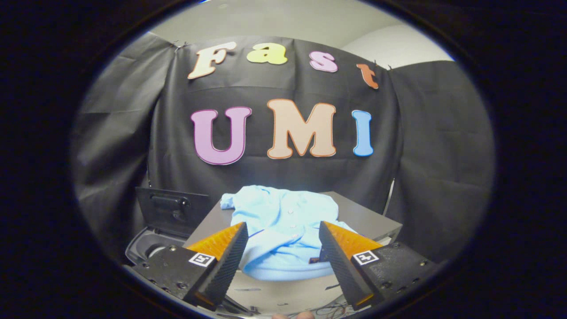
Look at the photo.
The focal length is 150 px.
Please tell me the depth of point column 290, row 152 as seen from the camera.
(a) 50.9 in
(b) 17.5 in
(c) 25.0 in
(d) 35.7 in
c
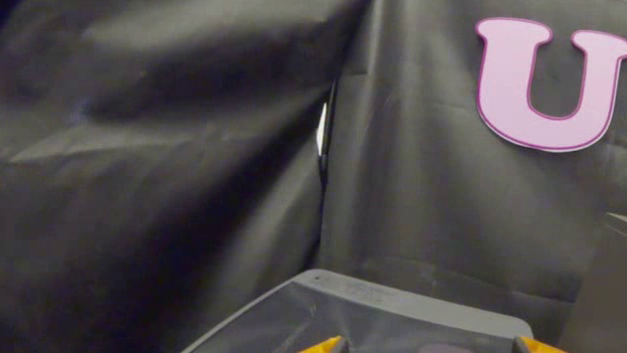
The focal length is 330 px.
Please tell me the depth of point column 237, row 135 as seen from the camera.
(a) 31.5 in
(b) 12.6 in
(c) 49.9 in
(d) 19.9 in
d
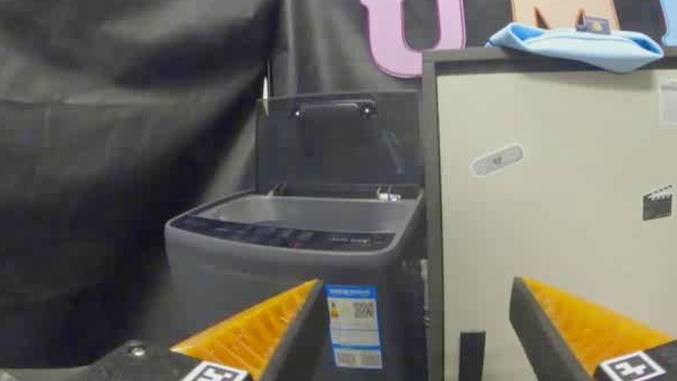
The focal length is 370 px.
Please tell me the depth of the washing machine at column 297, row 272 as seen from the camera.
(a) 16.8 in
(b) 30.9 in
a
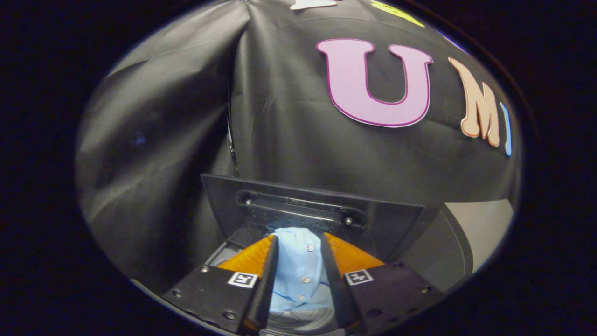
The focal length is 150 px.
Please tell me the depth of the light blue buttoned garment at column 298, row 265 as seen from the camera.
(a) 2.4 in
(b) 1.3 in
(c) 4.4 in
c
